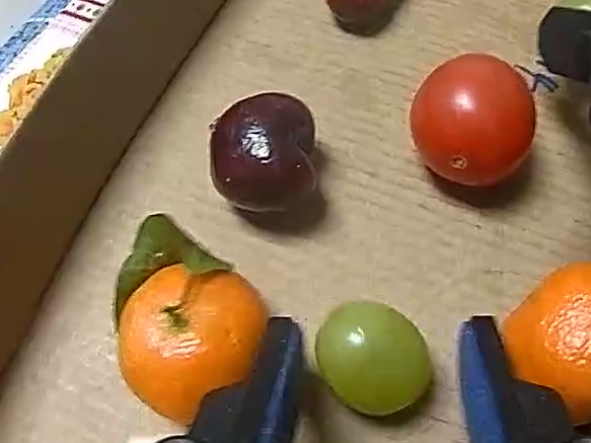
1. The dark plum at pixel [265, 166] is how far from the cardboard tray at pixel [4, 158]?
6.1cm
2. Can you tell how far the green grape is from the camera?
12.4cm
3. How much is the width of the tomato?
3.2cm
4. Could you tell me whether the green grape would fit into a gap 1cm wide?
No
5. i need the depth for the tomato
14.7cm
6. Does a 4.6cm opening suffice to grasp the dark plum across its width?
Yes
